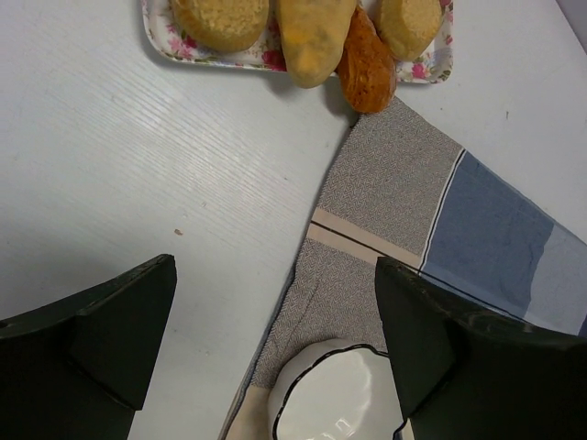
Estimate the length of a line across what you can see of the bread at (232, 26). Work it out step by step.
Physical size: about 6.0 cm
Opposite edges: (180, 26), (264, 26)
Apparent size = 264 - 180 = 84 px
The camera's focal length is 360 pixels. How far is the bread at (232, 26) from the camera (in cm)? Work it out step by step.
Depth = focal length * physical size / apparent size = 360 * 6.0 / 84 = 25.7 cm
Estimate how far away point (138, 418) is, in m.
0.28
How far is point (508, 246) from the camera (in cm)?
45.4
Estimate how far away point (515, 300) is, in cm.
46.8
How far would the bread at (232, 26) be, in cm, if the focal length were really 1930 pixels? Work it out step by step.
Depth = focal length * physical size / apparent size = 1930 * 6.0 / 84 = 137.9 cm
